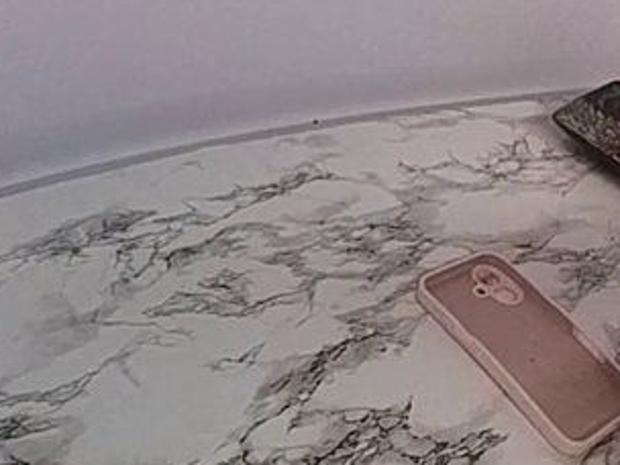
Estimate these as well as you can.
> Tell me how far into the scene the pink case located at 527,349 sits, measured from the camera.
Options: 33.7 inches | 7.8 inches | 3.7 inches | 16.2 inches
16.2 inches
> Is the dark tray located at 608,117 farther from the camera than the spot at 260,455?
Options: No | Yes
Yes
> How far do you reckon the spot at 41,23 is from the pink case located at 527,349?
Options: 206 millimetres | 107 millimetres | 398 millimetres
398 millimetres
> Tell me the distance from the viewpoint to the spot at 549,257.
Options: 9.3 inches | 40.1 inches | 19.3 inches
19.3 inches
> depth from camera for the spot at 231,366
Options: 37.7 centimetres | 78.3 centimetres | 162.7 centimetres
37.7 centimetres
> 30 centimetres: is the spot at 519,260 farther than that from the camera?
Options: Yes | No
Yes
